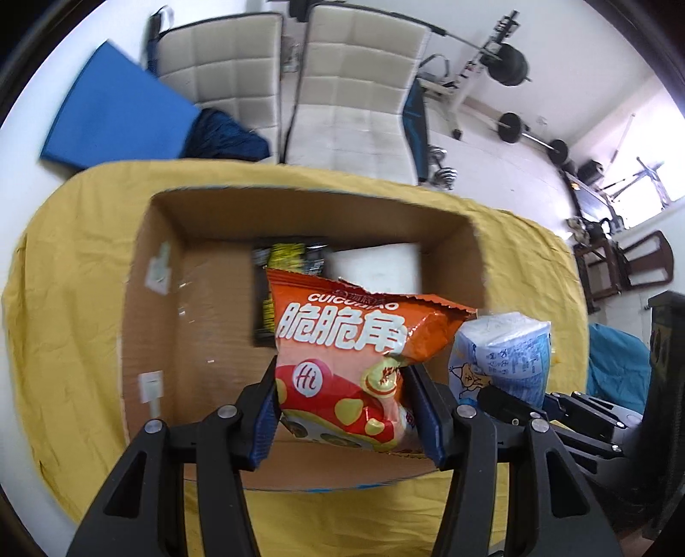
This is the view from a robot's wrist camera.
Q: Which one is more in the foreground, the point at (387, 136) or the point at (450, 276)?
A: The point at (450, 276).
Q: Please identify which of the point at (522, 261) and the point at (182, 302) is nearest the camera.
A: The point at (182, 302).
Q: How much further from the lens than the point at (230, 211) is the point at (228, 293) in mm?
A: ~46mm.
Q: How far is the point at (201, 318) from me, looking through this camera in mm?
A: ~263mm.
